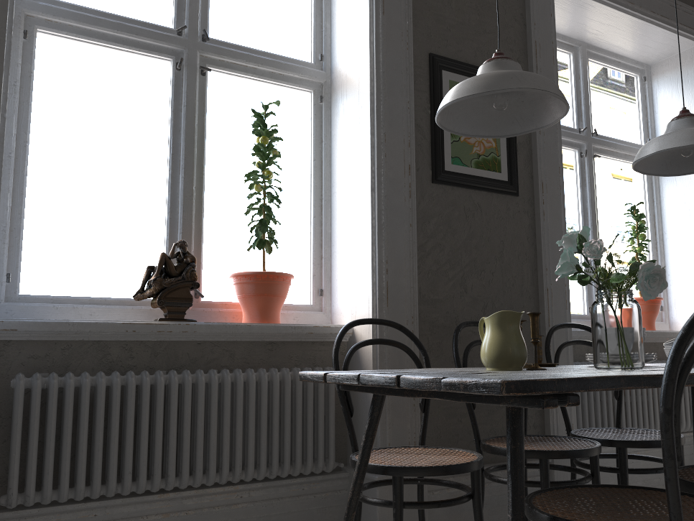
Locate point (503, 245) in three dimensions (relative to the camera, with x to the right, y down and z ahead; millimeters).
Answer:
(751, -72, 3018)

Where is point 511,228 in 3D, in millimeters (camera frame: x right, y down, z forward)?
(795, -153, 3055)

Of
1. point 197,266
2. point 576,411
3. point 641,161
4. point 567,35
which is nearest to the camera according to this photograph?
point 641,161

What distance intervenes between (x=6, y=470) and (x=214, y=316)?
0.91 metres

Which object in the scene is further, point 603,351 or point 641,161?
point 641,161

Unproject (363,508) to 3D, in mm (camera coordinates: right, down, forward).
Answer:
(65, 993, 2539)

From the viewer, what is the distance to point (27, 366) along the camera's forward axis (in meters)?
2.19

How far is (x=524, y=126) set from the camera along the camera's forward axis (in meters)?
1.97

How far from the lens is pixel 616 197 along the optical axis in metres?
9.58

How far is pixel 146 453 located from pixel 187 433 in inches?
5.9

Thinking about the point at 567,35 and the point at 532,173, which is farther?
the point at 567,35

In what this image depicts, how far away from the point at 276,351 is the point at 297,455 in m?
0.42

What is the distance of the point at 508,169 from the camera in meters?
3.08

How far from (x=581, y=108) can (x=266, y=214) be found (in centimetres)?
239

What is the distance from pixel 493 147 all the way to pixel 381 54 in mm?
714

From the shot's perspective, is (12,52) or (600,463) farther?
(600,463)

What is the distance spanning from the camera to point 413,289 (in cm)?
269

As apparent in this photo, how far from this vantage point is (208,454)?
2.37 meters

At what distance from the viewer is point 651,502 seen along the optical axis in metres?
1.41

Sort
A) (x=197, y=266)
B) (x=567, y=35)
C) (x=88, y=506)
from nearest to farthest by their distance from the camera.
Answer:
(x=88, y=506) → (x=197, y=266) → (x=567, y=35)

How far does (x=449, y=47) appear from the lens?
3.01 metres

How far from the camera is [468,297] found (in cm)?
287

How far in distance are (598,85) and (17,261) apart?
30.6ft
